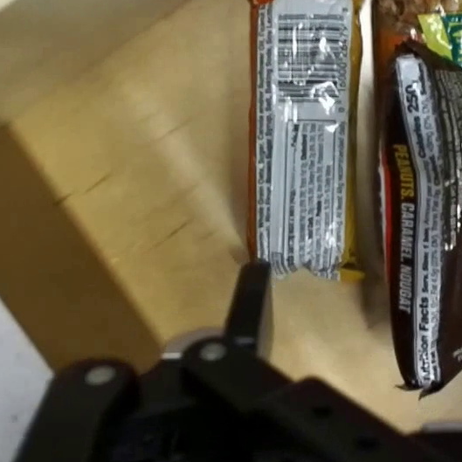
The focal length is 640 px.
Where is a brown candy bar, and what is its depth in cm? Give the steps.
Location: (435, 229)
Edges: (422, 44), (447, 384)
Size in the image = √((447 − 422)² + (384 − 44)²) = 341 px
Real size ≈ 11.8 cm
Depth = focal length × real size / size in the image = 640 × 11.8 / 341 = 22.1 cm
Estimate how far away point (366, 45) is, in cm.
24.6
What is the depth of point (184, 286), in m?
0.268
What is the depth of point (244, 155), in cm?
26.0
